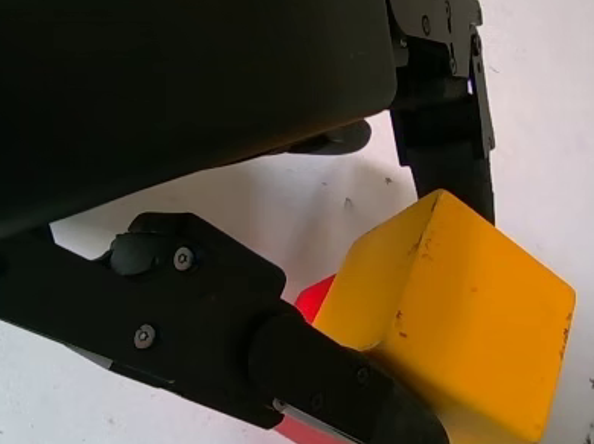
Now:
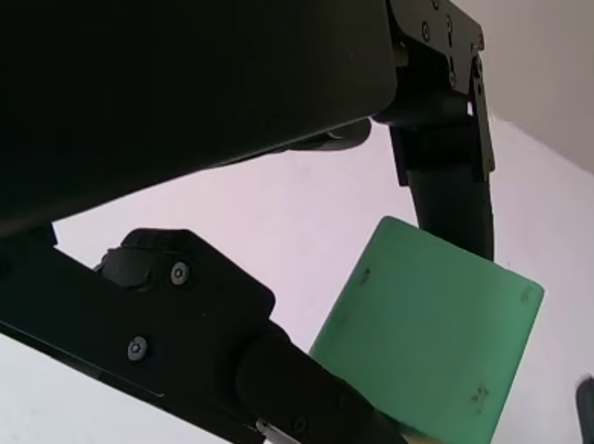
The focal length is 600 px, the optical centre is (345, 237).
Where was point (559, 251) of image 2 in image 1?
out of view
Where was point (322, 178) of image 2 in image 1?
out of view
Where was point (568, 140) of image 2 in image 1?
out of view
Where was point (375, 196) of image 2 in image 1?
out of view
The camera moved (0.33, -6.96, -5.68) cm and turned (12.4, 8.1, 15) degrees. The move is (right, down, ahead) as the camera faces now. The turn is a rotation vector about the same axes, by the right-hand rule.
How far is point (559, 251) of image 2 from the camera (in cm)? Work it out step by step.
Match in image 1: out of view, so can't triangulate
Depth ≈ 54.8 cm
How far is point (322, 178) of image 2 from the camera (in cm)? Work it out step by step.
Match in image 1: out of view, so can't triangulate
Depth ≈ 44.7 cm
